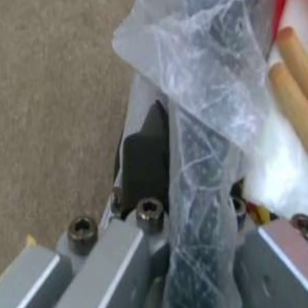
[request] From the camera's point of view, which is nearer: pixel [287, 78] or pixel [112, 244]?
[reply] pixel [112, 244]
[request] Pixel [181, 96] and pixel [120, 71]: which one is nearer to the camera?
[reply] pixel [181, 96]
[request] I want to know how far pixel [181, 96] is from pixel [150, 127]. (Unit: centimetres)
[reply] around 1.9 cm
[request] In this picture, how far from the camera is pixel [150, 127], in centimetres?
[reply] around 12.7 cm
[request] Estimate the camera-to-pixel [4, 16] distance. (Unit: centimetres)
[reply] around 38.8 cm
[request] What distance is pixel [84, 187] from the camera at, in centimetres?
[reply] around 37.7 cm
